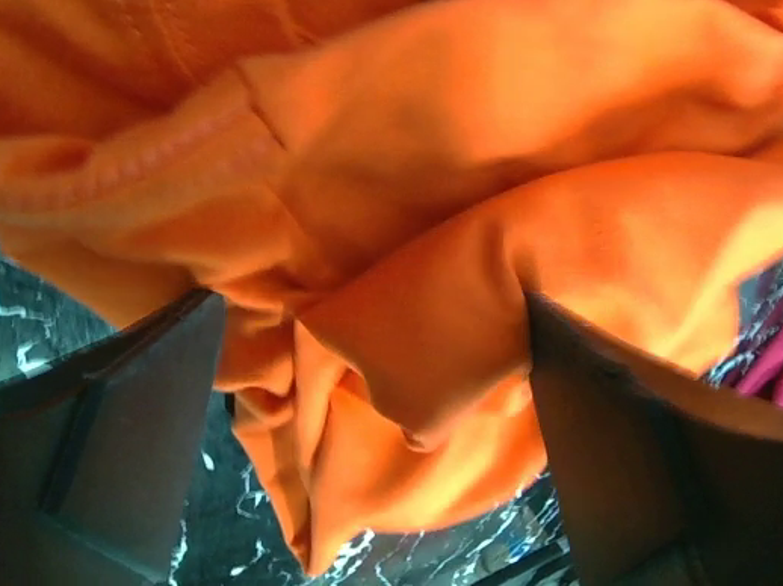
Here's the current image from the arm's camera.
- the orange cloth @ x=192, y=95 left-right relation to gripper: left
